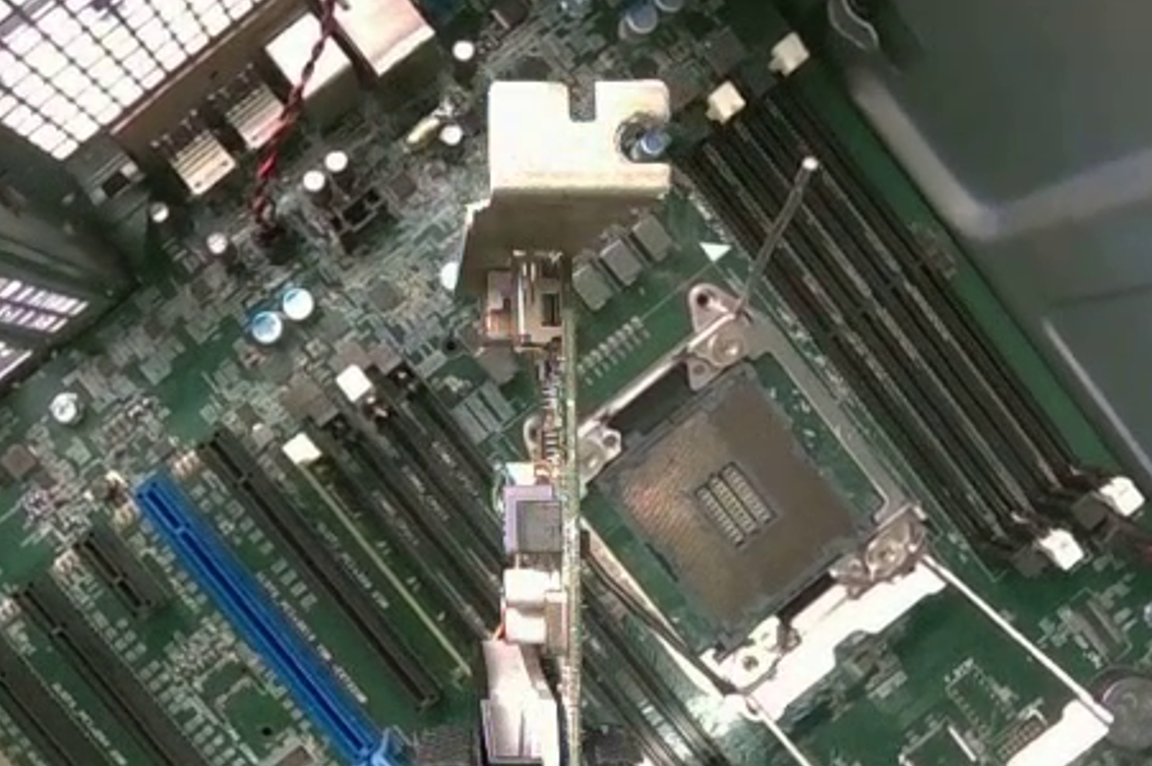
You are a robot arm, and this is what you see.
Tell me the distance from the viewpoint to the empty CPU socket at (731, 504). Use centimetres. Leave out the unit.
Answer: 26.8
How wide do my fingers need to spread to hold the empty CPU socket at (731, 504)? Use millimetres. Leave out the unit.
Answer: 47
